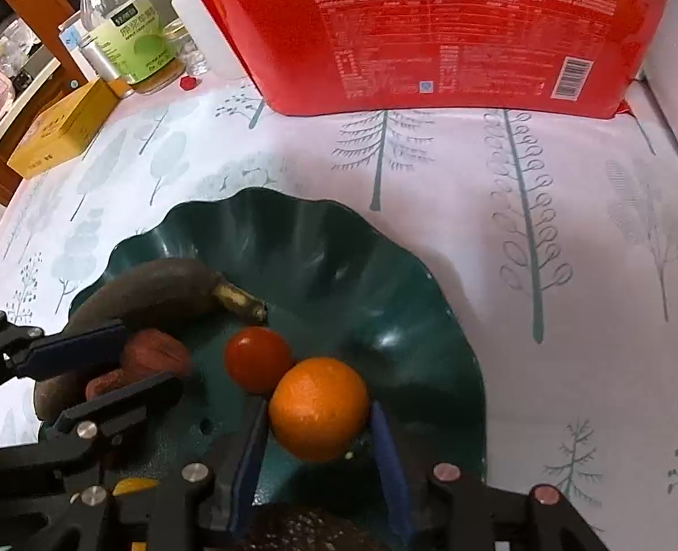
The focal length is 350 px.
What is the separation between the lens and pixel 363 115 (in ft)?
0.729

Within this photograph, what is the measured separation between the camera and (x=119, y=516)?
0.052m

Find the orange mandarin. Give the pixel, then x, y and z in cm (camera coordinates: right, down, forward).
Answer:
[317, 408], at (-0.7, 4.2, 10.4)

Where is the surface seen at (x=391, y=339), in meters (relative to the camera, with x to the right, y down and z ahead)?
(0.021, 0.026, 0.138)

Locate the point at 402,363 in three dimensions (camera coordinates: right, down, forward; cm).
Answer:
(2.6, 3.5, 13.3)

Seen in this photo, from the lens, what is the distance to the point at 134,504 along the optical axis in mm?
57

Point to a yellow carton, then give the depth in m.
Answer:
(60, 128), 0.270 m

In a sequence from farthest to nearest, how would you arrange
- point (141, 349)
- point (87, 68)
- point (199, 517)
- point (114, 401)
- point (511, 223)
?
1. point (87, 68)
2. point (511, 223)
3. point (141, 349)
4. point (114, 401)
5. point (199, 517)

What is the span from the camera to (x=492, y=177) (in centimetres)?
18.2

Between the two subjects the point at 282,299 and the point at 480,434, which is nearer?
the point at 480,434

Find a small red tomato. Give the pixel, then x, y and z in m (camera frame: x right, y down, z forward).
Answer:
(258, 357), at (-0.032, 0.032, 0.130)

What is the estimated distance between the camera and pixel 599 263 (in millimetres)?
148

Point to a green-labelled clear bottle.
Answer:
(131, 35)

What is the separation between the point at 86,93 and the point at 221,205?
327mm

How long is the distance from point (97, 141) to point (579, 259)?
461 millimetres

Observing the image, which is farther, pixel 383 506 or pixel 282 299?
pixel 282 299

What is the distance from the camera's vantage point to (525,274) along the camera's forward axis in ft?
0.507

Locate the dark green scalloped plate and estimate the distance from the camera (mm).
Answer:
[334, 244], 156 mm

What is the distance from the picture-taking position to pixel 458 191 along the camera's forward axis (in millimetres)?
182

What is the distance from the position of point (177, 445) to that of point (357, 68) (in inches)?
9.15

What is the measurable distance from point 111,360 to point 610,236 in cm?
26.9

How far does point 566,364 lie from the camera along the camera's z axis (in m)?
0.132
